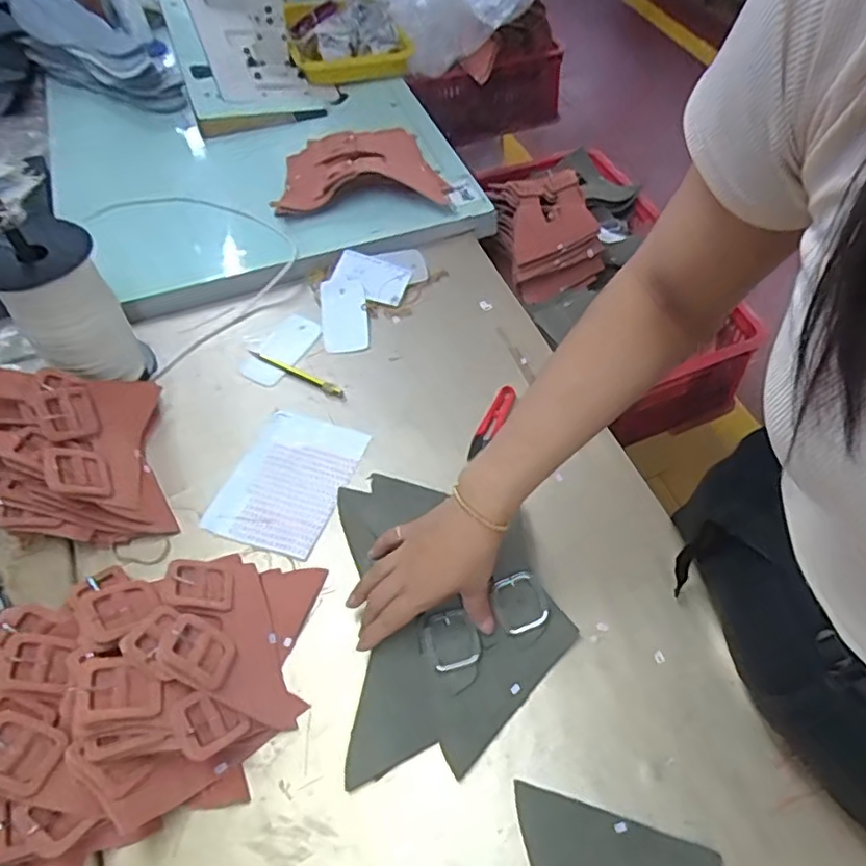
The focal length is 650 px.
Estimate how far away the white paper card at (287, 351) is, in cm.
75.1
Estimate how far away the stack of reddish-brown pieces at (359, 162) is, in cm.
89.0
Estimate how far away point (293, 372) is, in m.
0.721
